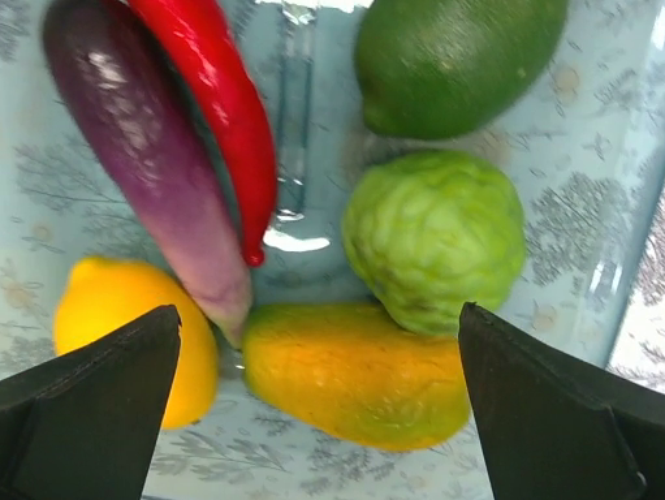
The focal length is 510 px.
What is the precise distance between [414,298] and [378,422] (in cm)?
5.8

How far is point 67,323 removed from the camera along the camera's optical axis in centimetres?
21.2

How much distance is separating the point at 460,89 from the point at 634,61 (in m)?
0.107

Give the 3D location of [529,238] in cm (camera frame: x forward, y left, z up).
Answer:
(25.5, -9.7, 0.5)

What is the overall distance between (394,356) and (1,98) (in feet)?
0.723

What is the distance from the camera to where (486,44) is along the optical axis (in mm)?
171

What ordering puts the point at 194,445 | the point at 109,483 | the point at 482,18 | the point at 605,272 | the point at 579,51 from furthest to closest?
the point at 194,445 → the point at 605,272 → the point at 579,51 → the point at 482,18 → the point at 109,483

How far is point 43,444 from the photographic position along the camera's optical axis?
0.252 ft

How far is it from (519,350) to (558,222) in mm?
166

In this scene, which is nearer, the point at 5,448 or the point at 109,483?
the point at 5,448

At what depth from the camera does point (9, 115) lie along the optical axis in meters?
0.243

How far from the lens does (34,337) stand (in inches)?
11.08

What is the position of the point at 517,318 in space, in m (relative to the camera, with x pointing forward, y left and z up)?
(0.269, -0.097, -0.036)

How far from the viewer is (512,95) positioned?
181 mm

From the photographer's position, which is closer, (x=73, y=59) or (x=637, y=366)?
(x=73, y=59)

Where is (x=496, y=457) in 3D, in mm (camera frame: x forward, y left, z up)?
(119, -38, -48)

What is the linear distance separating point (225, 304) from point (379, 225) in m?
0.089

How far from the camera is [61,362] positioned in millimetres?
98

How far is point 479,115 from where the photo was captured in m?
0.184

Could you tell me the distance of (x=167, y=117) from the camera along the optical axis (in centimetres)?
20.4

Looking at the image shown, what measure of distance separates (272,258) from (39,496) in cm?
19.0

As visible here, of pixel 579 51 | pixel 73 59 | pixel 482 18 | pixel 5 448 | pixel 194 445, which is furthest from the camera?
pixel 194 445

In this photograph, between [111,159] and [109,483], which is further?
[111,159]
